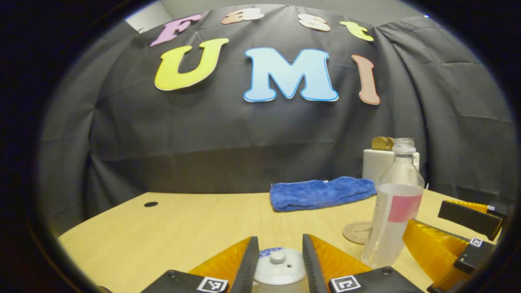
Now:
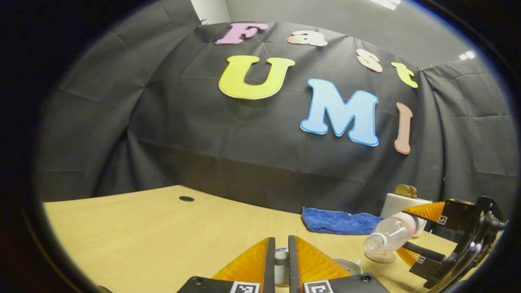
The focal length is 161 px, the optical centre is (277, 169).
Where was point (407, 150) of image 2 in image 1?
[376, 101]
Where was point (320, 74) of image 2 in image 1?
[258, 44]
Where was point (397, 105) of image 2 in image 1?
[352, 57]
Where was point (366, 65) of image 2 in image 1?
[311, 26]
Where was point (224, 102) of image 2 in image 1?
[164, 98]
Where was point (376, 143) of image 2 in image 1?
[336, 97]
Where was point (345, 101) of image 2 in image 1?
[291, 63]
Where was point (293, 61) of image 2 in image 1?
[226, 39]
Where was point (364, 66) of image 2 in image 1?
[309, 28]
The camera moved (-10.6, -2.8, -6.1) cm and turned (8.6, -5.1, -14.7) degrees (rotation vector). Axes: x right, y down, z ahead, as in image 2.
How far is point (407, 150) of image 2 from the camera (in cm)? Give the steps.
Same point in image 1: (376, 101)
Lens distortion: too large to triangulate
Depth: about 68.3 cm
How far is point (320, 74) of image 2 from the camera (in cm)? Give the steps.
Same point in image 1: (258, 44)
Lens distortion: too large to triangulate
Depth: about 70.8 cm
